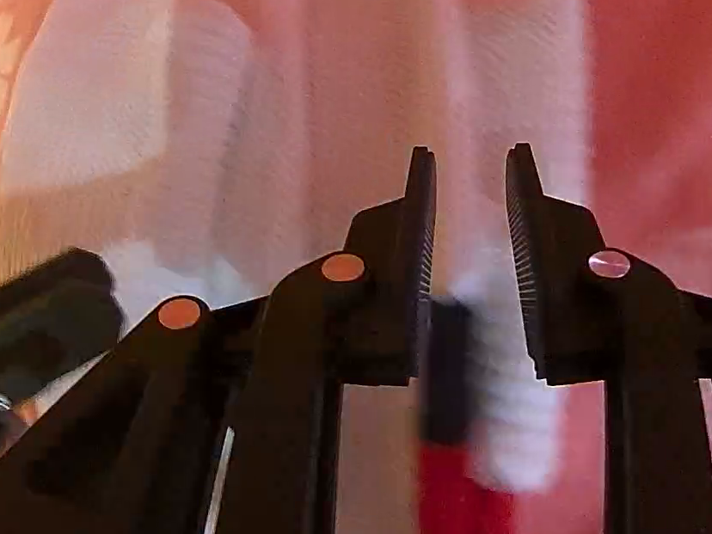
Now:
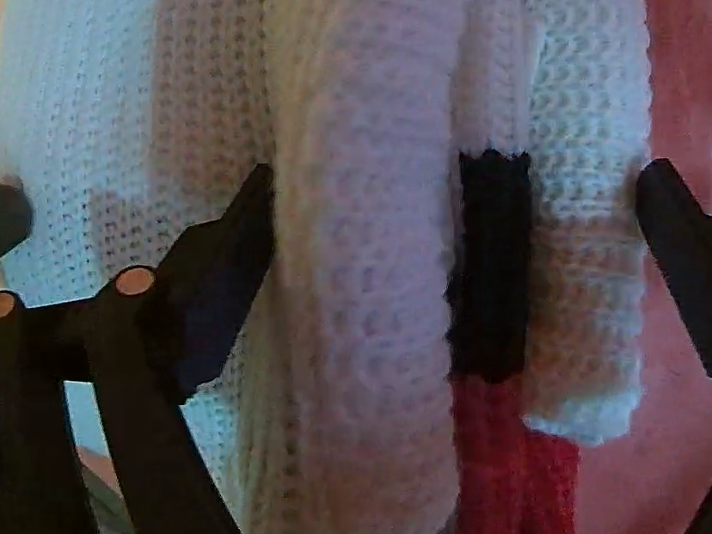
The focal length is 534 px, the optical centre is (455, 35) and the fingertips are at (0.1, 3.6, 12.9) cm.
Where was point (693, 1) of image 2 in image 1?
[630, 179]
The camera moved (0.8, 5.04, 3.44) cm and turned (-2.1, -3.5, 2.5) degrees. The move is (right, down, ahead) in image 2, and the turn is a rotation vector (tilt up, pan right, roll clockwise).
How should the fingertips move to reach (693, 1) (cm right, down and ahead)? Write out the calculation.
Same point in image 1: (630, 179)
Lens distortion: too large to triangulate
Depth ≈ 14.1 cm
Right of the camera ≈ 6.8 cm
Down from the camera ≈ -1.0 cm
Offset = (right, down, depth) − fingertips = (6.8, -1.0, 14.1) − (0.1, 3.6, 12.9) = (6.7, -4.6, 1.2) cm
If I closed now, would that point be between the fingertips? no
